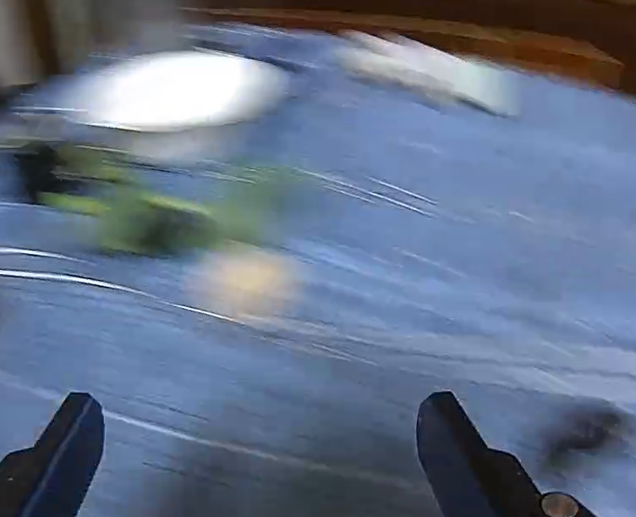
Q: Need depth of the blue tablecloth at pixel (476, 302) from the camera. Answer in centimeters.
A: 26.1
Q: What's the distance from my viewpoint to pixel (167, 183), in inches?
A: 14.2
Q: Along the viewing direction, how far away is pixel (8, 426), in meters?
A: 0.208
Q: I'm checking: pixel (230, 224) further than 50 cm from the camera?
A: No.
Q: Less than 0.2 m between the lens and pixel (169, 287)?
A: No.
